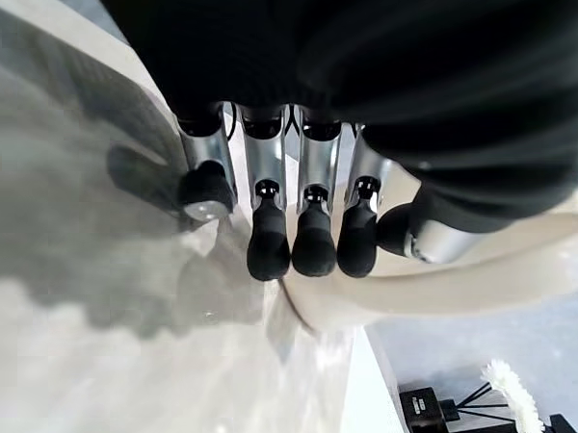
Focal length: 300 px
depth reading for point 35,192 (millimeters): 69
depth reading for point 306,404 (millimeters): 133
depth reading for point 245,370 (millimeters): 105
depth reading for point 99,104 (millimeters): 103
